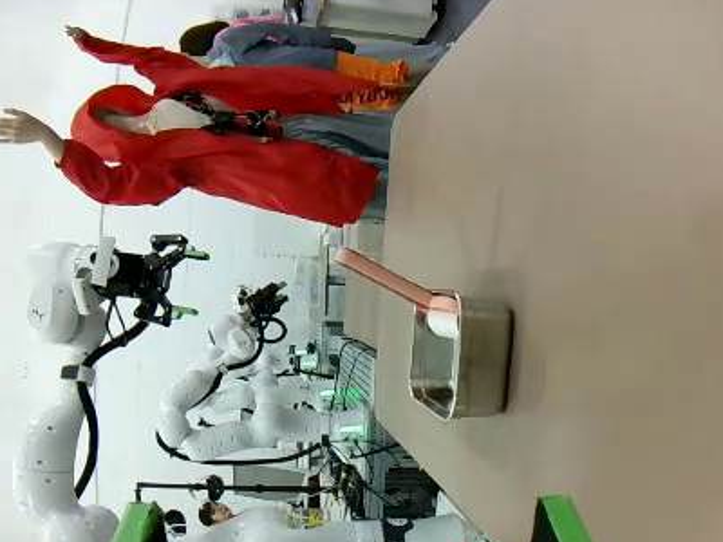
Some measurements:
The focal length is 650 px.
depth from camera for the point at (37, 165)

444.4 cm

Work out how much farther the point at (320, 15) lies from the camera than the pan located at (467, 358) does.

379.3 cm

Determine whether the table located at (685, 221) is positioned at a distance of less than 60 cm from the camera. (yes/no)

Yes

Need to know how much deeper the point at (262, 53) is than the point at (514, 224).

270.1 cm

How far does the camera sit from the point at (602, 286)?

45.6 cm

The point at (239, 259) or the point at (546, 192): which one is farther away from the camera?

The point at (239, 259)

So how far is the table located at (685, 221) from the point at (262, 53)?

325.9 cm

